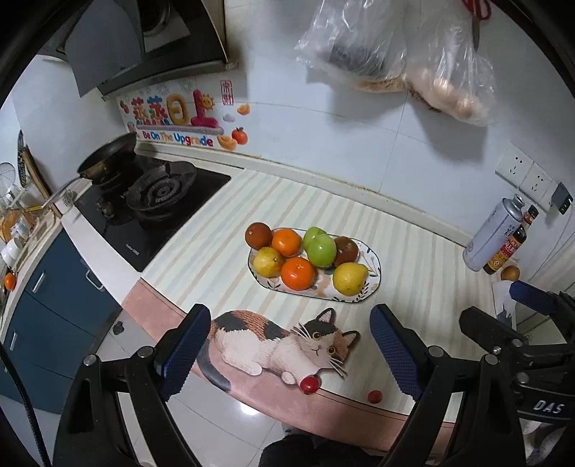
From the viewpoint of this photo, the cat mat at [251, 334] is 37.6 cm away.
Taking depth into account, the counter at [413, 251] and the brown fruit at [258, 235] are 38.0 cm apart.
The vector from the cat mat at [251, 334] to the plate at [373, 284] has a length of 25.6 cm.
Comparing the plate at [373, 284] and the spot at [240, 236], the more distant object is the spot at [240, 236].
